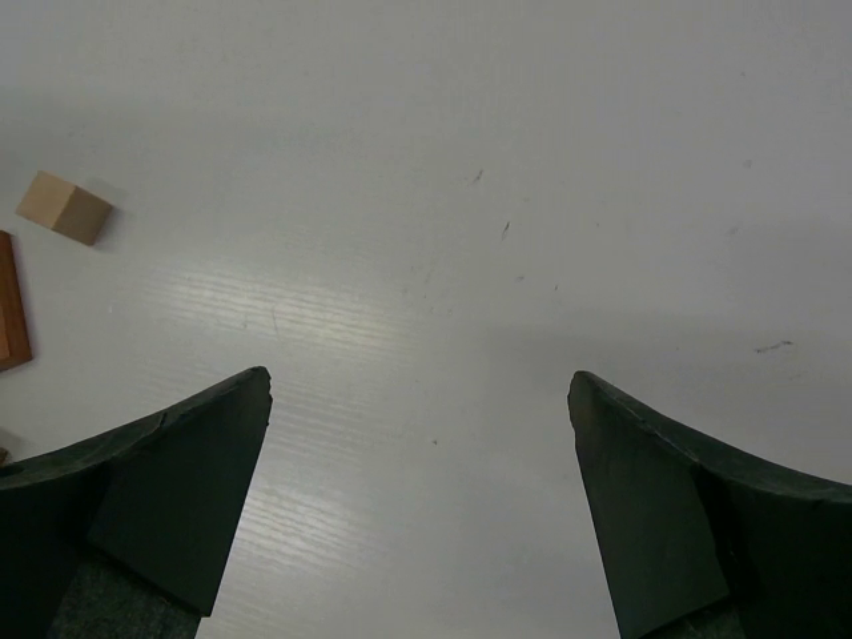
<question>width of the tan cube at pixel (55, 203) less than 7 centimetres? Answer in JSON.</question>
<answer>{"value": true}</answer>
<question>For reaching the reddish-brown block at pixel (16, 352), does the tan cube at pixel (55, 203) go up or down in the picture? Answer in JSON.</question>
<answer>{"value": "down"}</answer>
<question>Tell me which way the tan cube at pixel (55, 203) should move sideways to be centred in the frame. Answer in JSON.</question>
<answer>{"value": "right"}</answer>
